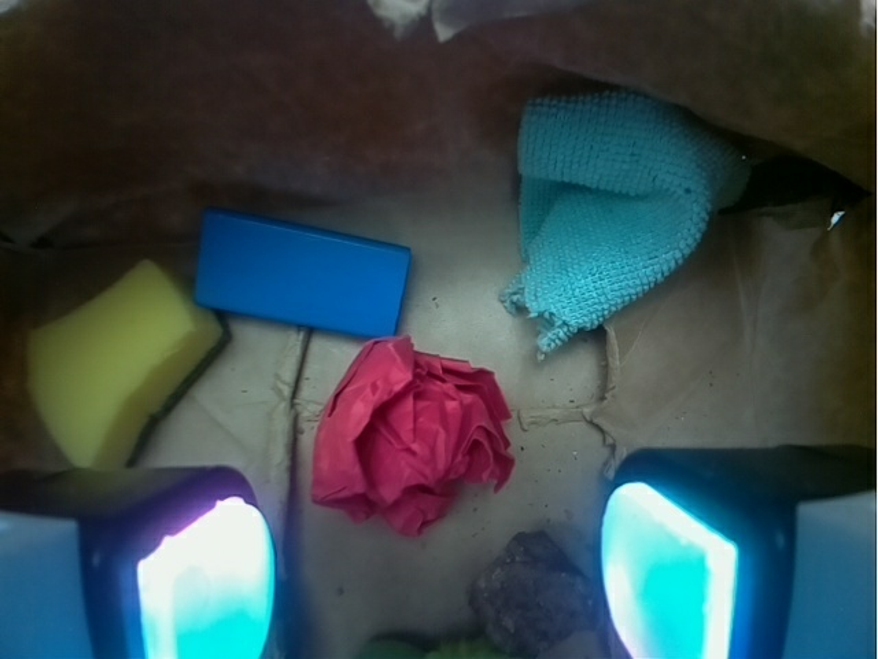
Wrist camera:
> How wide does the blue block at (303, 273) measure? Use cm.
approx. 2.9 centimeters
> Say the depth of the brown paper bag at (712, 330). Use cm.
approx. 14.5 centimeters
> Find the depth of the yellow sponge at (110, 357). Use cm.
approx. 12.3 centimeters
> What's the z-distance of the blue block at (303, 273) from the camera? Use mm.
approx. 132 millimeters
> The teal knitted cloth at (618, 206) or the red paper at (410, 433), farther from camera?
the teal knitted cloth
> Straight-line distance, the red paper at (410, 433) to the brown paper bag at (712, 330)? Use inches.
approx. 4.3 inches
